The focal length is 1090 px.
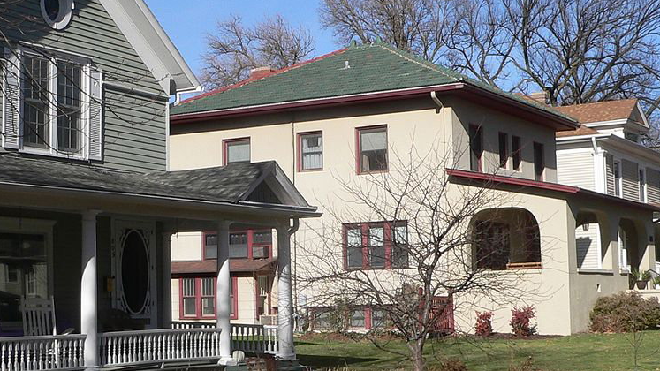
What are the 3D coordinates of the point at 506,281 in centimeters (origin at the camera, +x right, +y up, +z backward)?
(476, -258, -2969)

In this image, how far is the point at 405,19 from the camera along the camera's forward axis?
5607 centimetres

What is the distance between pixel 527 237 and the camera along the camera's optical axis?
31.6 meters

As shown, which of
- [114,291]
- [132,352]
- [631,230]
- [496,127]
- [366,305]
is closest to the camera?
[366,305]

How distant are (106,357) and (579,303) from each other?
1700 centimetres

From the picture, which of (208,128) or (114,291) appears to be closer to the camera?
(114,291)

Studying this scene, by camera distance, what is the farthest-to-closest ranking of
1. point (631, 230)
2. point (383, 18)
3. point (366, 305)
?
point (383, 18) → point (631, 230) → point (366, 305)

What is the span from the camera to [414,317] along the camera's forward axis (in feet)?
40.6

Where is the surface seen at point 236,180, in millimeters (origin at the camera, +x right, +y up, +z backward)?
(-1586, 82, -18471)

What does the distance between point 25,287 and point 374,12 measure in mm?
40639

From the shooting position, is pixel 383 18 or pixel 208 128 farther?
pixel 383 18

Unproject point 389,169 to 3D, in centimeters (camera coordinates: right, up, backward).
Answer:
(163, 45, -3022)

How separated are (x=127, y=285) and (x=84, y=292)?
4700mm

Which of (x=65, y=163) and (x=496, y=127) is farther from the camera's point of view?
(x=496, y=127)

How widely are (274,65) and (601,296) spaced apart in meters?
30.5

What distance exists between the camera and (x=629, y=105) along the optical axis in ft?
144

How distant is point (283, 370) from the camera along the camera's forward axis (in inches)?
721

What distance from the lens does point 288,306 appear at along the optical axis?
61.6 ft

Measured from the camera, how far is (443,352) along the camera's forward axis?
24639 mm

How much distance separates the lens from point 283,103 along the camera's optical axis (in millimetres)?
31314

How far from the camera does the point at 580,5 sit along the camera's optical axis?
57.9 m

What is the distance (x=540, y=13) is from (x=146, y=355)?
150 ft

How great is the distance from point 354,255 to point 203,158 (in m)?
5.83
